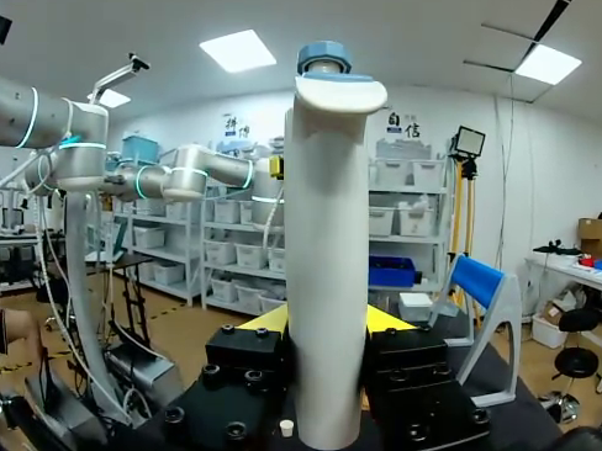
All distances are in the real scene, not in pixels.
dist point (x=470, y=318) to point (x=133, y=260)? 1.86 m.
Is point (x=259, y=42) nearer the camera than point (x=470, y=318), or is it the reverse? Point (x=470, y=318).
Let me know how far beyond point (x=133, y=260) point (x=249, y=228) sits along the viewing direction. 0.94 m.
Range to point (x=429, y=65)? 1.98 m.
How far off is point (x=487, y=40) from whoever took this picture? 1.31 m.
